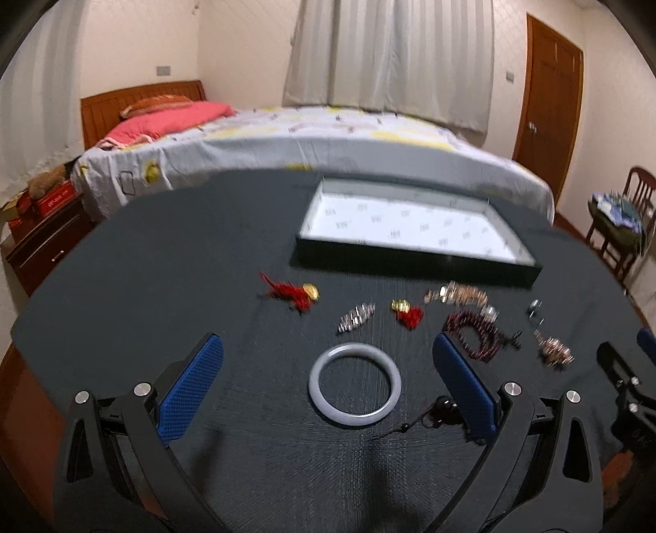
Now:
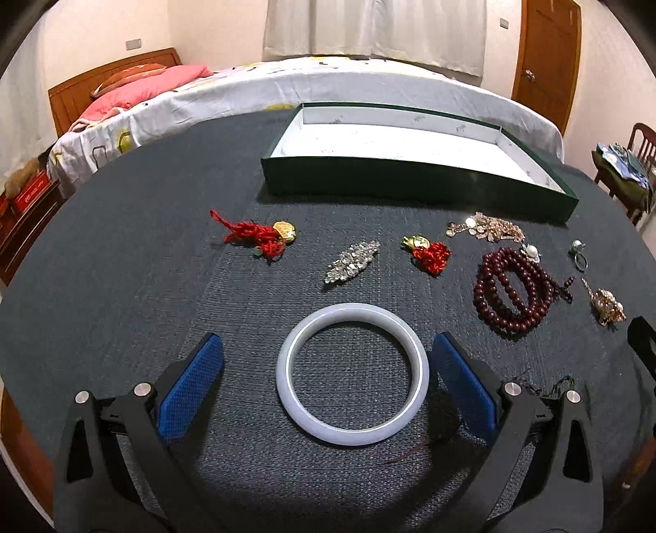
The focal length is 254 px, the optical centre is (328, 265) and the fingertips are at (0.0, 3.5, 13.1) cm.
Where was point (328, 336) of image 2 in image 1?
[339, 364]
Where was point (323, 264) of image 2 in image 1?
[337, 317]
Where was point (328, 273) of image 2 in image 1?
[340, 324]
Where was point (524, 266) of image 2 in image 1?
[479, 324]
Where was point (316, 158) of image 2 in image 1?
[337, 243]
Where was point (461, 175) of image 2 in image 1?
[439, 258]
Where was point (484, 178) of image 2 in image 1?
[456, 260]
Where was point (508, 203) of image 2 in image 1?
[478, 274]
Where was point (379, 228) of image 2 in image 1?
[376, 294]
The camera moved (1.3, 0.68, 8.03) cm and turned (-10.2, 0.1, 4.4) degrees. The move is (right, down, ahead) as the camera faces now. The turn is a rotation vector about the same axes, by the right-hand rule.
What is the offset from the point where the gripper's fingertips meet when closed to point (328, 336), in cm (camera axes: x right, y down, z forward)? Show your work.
In image 1: (339, 364)
Lens distortion: too large to triangulate
Depth ≈ 12.4 cm
Right of the camera = (x − centre x) × depth ÷ focal length = (328 − 328) × 12.4 ÷ 254 = 0.0 cm
Down from the camera = (y − centre y) × depth ÷ focal length = (336 − 265) × 12.4 ÷ 254 = 3.5 cm
Offset = (right, down, depth) − fingertips = (0.0, 3.5, 12.4) − (0.0, 3.5, 13.1) = (0.0, 0.0, -0.7) cm
If I closed now, would that point be between the fingertips? yes
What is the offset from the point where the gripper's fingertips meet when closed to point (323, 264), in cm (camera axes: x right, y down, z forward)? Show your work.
In image 1: (337, 317)
Lens distortion: small
Corrected for the turn = (337, 317) rotated by (10.2, -0.1, -4.4) degrees = (339, 270)
Shift in x = 339 − 323 = 16 px
Pixels from centre = 339 − 328 = 11 px
Depth = (focal length × move right − pixels from centre × move ahead) ÷ shift = (254 × 1.3 − 11 × 8.03) ÷ 16 = (330.2 − 88.33) ÷ 16 = 241.87 ÷ 16 = 15.1 cm
Right of the camera = (x − centre x) × depth ÷ focal length = (323 − 328) × 15.1 ÷ 254 = -0.3 cm
Down from the camera = (y − centre y) × depth ÷ focal length = (264 − 265) × 15.1 ÷ 254 = -0.1 cm
Offset = (right, down, depth) − fingertips = (-0.3, -0.1, 15.1) − (0.0, 3.5, 13.1) = (-0.3, -3.6, 2.0) cm
If I closed now, would that point be between the fingertips? no
